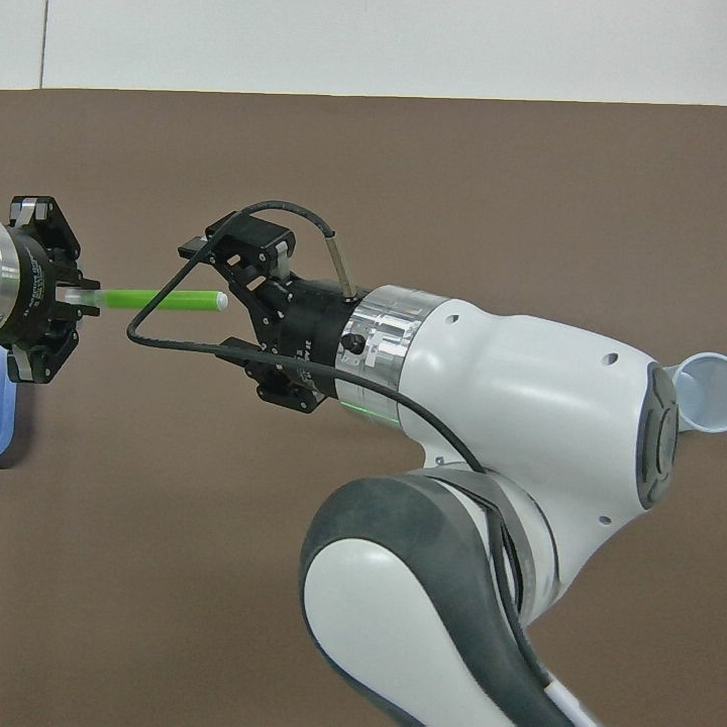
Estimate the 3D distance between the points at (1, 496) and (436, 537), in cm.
71.7
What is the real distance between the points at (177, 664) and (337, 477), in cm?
29.2
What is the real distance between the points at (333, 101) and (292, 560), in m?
0.603
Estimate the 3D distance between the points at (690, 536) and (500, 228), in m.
0.453
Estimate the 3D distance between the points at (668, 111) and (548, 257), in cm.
26.7
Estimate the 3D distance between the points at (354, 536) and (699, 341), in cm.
75.5
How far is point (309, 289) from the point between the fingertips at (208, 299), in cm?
12.8
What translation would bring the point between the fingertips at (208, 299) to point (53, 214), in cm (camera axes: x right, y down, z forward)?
-9.9, -5.4, -6.1
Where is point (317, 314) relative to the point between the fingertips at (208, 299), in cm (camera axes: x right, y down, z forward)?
8.9, 2.0, -11.6
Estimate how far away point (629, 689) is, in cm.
82.5
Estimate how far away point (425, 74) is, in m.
0.940
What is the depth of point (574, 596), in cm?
84.8
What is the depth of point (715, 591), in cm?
85.2
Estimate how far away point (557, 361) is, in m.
0.341
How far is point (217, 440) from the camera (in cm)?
86.3
